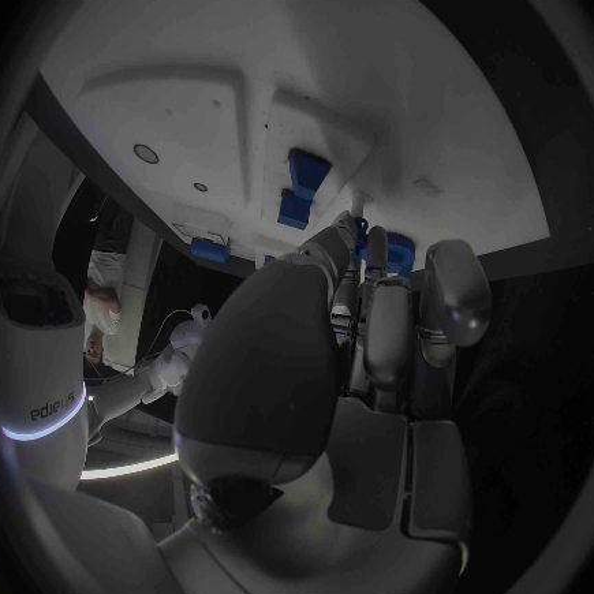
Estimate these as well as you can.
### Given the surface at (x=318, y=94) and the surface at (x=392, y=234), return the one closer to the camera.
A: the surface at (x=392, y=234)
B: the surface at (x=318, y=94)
B

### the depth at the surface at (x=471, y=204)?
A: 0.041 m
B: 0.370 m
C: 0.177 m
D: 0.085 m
D

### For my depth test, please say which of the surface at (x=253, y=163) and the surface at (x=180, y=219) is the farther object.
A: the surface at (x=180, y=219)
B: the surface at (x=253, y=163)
A

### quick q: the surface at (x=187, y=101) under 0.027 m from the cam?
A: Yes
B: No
B

